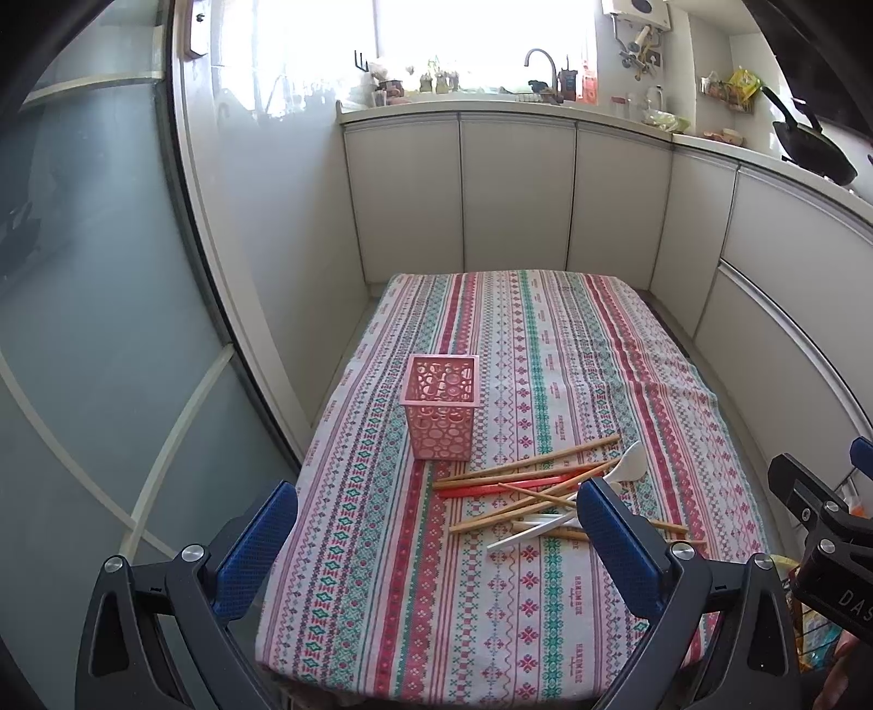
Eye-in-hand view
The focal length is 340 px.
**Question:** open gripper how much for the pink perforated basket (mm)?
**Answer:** 69

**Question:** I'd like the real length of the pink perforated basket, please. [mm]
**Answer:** 120

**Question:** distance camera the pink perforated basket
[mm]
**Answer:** 402

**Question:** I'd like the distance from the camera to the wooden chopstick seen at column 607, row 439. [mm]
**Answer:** 390

